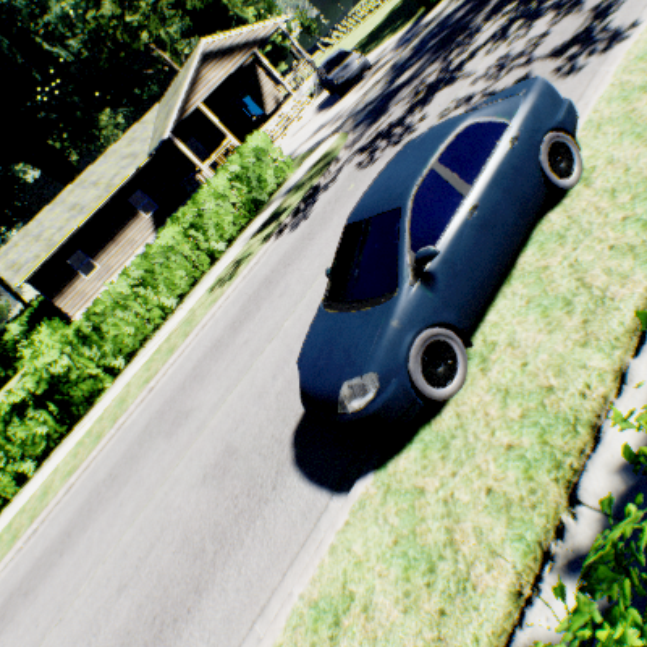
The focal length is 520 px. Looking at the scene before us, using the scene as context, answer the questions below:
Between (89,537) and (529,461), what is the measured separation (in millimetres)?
8252

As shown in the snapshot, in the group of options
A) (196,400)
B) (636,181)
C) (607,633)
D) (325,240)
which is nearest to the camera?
(607,633)

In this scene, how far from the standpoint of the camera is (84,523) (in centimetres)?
1021

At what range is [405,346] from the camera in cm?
504

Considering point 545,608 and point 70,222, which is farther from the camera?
point 70,222

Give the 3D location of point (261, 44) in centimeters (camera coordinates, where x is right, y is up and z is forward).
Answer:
(-379, 1694, 2922)

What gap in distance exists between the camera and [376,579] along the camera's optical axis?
464cm

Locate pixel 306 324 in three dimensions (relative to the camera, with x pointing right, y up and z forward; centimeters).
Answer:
(-32, 4, 918)

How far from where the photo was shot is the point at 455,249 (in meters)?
5.33

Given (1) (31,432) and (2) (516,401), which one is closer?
(2) (516,401)

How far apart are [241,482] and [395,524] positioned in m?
3.00

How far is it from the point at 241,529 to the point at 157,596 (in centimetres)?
146

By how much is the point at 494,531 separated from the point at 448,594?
0.56m

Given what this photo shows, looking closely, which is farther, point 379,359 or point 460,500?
point 379,359

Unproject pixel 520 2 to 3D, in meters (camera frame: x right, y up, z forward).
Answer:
(5.40, 8.84, 13.39)

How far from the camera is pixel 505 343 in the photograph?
532 centimetres

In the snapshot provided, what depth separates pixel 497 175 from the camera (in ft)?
18.4

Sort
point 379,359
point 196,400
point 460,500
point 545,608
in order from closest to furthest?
1. point 545,608
2. point 460,500
3. point 379,359
4. point 196,400

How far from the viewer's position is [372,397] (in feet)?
16.6

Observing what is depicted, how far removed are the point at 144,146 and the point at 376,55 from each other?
49.7 feet

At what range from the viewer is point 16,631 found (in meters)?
9.11

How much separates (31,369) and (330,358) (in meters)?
13.3

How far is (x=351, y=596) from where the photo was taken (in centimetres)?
470
